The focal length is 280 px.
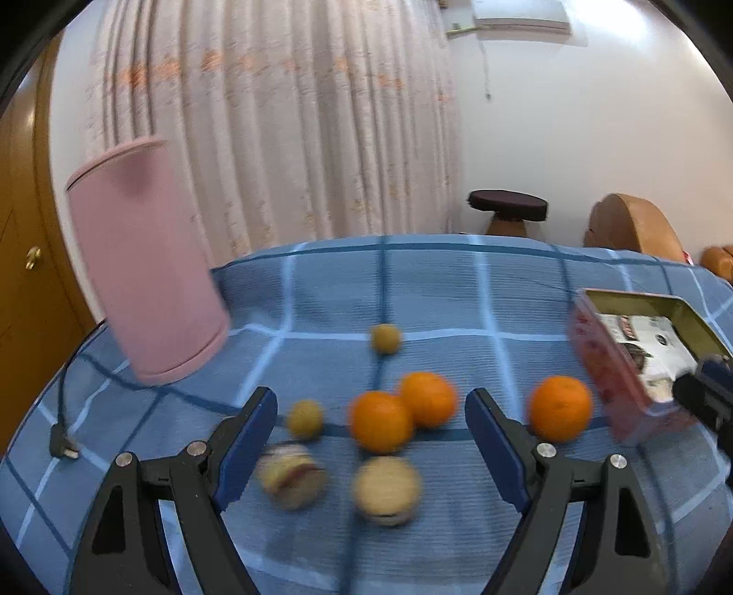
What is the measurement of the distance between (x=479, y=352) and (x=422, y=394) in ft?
0.277

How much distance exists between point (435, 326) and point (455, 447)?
0.124 metres

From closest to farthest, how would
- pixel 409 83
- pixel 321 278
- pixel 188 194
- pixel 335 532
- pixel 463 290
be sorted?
pixel 335 532, pixel 463 290, pixel 321 278, pixel 188 194, pixel 409 83

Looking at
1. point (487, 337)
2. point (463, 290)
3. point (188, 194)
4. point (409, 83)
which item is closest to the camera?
point (487, 337)

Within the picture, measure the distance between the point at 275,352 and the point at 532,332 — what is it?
247mm

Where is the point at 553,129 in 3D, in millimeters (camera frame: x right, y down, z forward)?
(1485, -1499, 1526)

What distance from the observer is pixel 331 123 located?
1037mm

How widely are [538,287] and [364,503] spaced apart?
0.863ft

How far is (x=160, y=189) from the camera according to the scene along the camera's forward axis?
0.574ft

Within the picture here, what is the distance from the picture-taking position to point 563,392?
14.0cm

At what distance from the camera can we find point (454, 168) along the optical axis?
6.763 ft

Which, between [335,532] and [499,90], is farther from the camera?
[499,90]

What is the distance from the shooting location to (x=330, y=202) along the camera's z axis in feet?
4.045

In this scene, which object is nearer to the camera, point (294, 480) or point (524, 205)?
point (294, 480)

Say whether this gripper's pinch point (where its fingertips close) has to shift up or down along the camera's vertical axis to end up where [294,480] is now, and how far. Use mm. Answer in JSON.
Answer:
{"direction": "down", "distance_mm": 48}

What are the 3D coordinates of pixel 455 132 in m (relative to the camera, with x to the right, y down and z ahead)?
(0.717, -1.525, 1.912)

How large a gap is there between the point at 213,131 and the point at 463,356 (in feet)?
3.116

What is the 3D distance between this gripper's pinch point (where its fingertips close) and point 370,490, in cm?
5.1

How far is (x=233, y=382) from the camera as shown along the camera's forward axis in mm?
219

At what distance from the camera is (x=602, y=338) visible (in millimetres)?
169

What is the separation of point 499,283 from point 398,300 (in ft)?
0.352

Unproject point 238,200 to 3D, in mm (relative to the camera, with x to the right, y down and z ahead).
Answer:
(-440, -387, 823)

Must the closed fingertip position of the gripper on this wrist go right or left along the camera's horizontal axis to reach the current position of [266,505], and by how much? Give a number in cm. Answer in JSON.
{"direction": "left", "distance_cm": 6.0}

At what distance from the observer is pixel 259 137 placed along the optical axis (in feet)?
2.724

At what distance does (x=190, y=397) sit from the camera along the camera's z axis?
0.672ft

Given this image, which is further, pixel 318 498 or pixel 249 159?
pixel 249 159

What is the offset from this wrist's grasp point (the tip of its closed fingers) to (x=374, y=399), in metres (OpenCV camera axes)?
(0.003, 0.015, 0.033)
